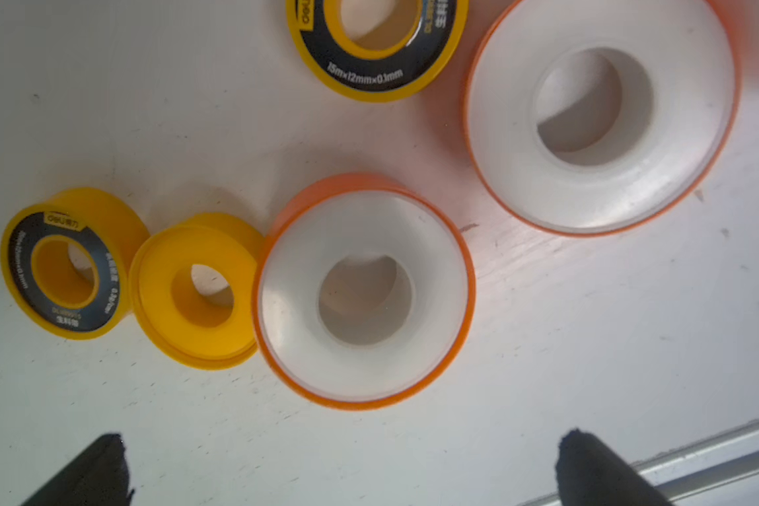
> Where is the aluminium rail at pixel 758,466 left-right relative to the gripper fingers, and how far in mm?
158 mm to the right
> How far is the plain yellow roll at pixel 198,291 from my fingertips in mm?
approx. 113 mm
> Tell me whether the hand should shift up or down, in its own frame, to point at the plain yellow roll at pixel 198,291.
down
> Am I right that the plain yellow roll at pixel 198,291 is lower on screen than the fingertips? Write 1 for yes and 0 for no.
0
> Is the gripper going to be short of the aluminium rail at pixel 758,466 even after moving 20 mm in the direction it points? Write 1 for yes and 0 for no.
1
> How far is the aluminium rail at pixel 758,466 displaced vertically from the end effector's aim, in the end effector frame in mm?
76 mm down
